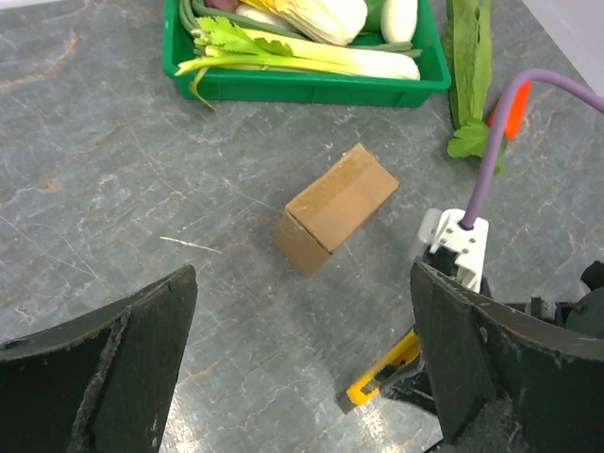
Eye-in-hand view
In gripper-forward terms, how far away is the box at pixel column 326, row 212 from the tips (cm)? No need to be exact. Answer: 15 cm
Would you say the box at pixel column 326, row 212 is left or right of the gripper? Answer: Right
